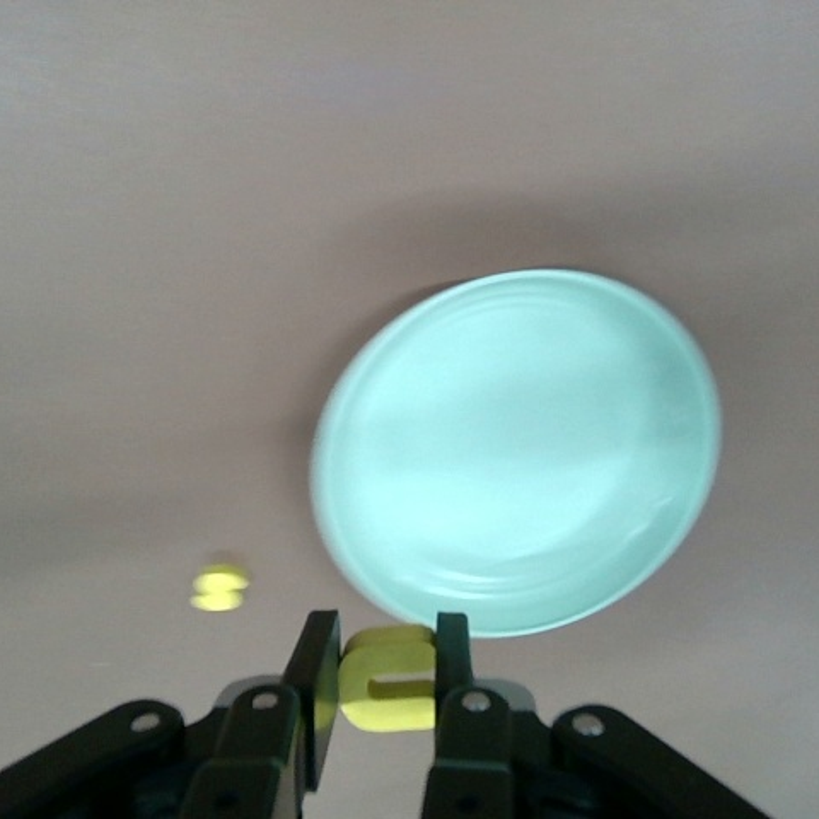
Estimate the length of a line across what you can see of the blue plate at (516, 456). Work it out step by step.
Real size ≈ 19.8 cm
Edge pixels: (314, 453), (717, 453)
Size in pixels = 717 - 314 = 403 px
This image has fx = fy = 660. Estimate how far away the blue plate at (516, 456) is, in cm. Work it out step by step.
Depth = focal length * real size / size in pixels = 660 * 19.8 / 403 = 32.4 cm
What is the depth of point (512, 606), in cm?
36.4
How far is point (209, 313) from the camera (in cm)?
29.6
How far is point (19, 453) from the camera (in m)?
0.310
